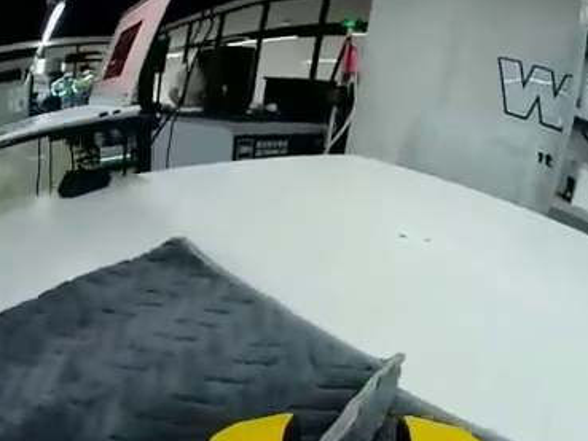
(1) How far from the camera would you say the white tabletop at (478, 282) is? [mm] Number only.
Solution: 310
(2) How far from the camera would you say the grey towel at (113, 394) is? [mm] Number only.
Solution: 136
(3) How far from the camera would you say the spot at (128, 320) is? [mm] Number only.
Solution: 191
